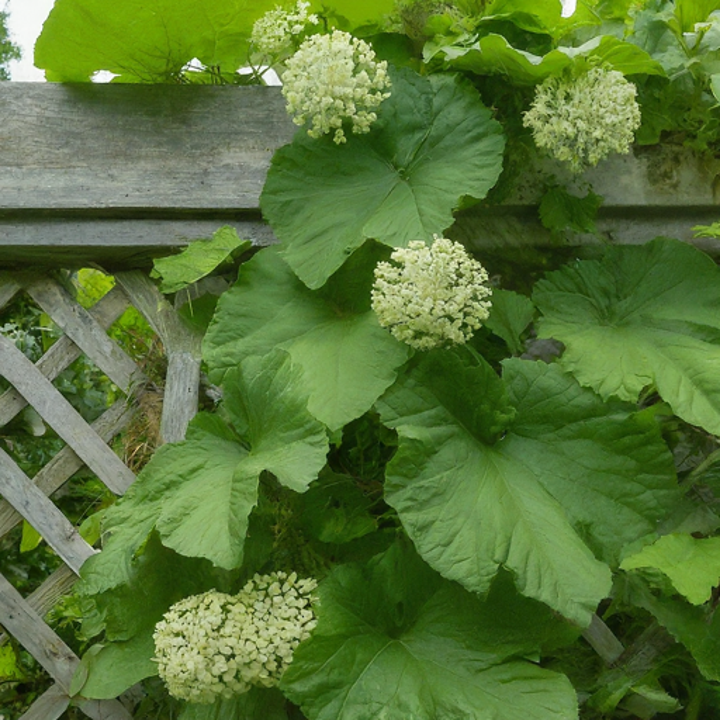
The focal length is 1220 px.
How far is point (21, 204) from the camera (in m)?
1.237
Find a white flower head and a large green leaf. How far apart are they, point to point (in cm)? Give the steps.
White flower head: pixel (234, 637), depth: about 107.8 cm
Large green leaf: pixel (522, 477), depth: about 113.3 cm
Difference across the image: about 29.5 cm
Depth difference = 113.3 - 107.8 = 5.5 cm
Total distance = sqrt(difference across the image^2 + depth difference^2) = sqrt(29.5^2 + 5.5^2) = 30.0 cm
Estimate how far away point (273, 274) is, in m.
1.226
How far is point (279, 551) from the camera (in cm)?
121.2
